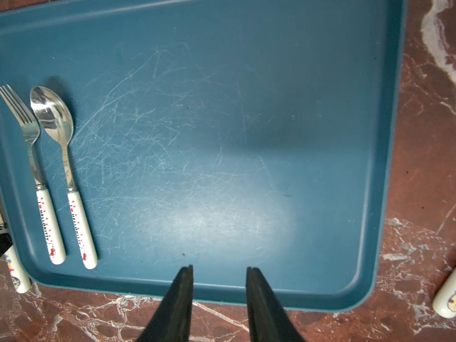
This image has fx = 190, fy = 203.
Query: What is the separation between the fingertips and the blue tray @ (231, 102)? Tell me briefly.
Result: The fingertips are 12.5 centimetres from the blue tray.
Query: If I wanted my jaws lined up with the fork @ (20, 111), how far would I slide sideways? Tell me briefly.
Result: Just about 20.0 centimetres to the left.
Query: How much reach is still needed along the approach axis to get level with the fork @ (20, 111)? Tell me briefly.
Result: 13.1 centimetres more.
Query: Along the gripper's pointing direction, would the spoon lie beyond a 20 centimetres advance?
Result: No.
Query: What left-right shift would put the TCP in line with the spoon? Tell me briefly.
Result: Should be 15.2 centimetres to the left.
Query: To have my jaws aim straight at the spoon, which way in my camera view: up or down? Tell me briefly.
Result: Move the hand up.
